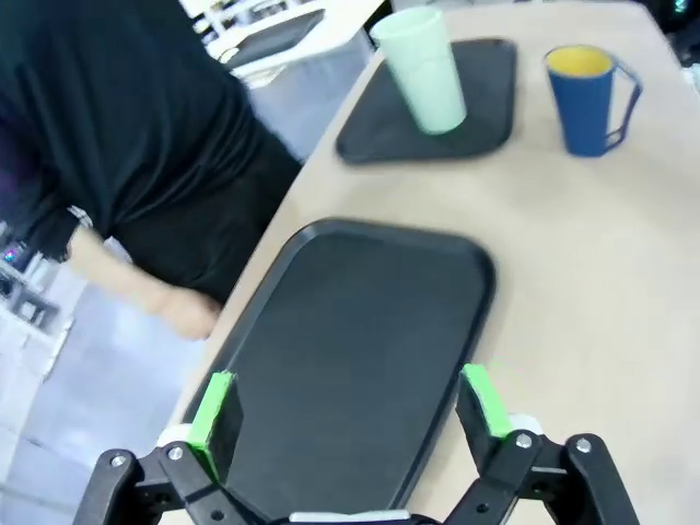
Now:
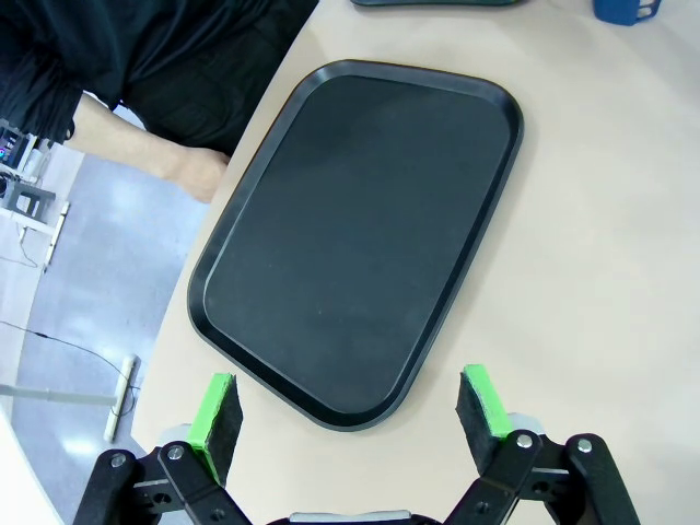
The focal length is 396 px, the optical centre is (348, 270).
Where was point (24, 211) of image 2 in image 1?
[28, 318]
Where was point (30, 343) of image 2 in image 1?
[23, 449]
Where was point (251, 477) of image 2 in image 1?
out of view
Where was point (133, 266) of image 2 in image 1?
[133, 392]
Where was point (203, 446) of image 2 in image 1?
on the gripper
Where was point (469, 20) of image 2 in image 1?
[447, 171]
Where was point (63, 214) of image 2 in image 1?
[67, 329]
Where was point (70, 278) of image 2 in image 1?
[69, 393]
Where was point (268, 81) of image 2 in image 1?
[262, 232]
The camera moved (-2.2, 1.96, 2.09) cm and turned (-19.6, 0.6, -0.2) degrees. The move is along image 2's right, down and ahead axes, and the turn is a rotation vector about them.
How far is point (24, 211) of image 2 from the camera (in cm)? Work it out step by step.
Match in image 1: (28, 318)
Lens distortion: too large to triangulate
Estimated depth ≈ 241.0 cm
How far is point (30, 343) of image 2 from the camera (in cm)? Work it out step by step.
Match in image 1: (23, 449)
Lens distortion: too large to triangulate
Estimated depth ≈ 229.8 cm
